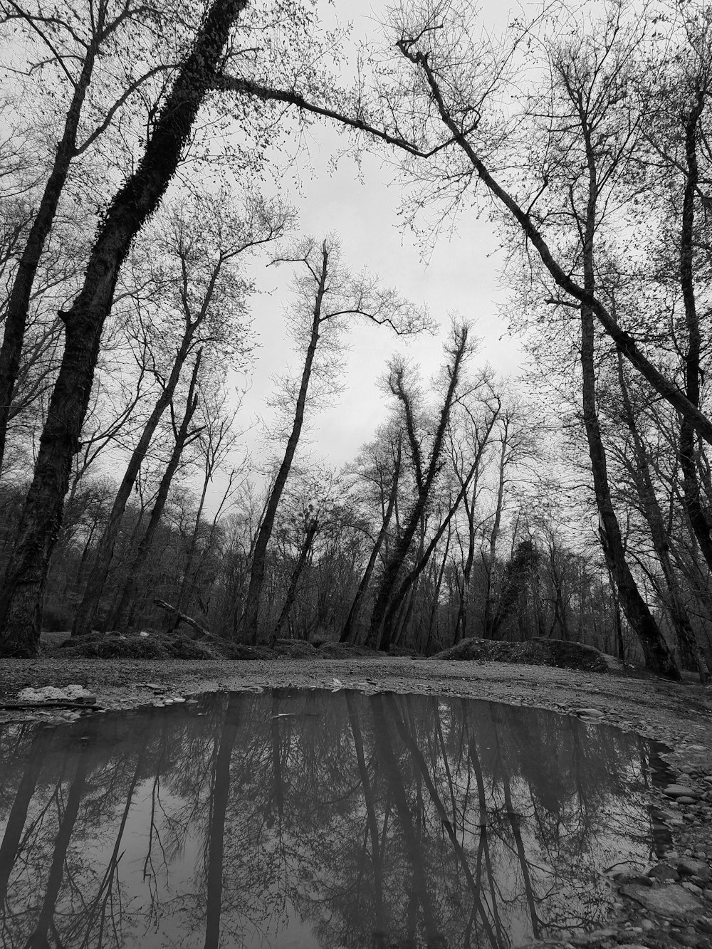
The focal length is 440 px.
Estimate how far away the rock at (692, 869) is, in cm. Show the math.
Edges: (676, 862), (711, 874)
Actual size ≈ 17.1 cm
Apparent size = sqrt((711 - 676)^2 + (874 - 862)^2) = 37 px
Distance from the camera = focal length * actual size / apparent size = 440 * 17.1 / 37 = 203.4 cm
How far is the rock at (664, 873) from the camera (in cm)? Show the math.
Edges: (652, 867), (678, 880)
Actual size ≈ 13.1 cm
Apparent size = sqrt((678 - 652)^2 + (880 - 867)^2) = 29 px
Distance from the camera = focal length * actual size / apparent size = 440 * 13.1 / 29 = 198.8 cm
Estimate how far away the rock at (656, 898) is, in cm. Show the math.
Edges: (622, 894), (696, 896)
Actual size ≈ 30.2 cm
Apparent size = sqrt((696 - 622)^2 + (896 - 894)^2) = 74 px
Distance from the camera = focal length * actual size / apparent size = 440 * 30.2 / 74 = 179.6 cm
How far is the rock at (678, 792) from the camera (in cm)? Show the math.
Edges: (662, 791), (696, 792)
Actual size ≈ 23.7 cm
Apparent size = sqrt((696 - 662)^2 + (792 - 791)^2) = 34 px
Distance from the camera = focal length * actual size / apparent size = 440 * 23.7 / 34 = 306.7 cm
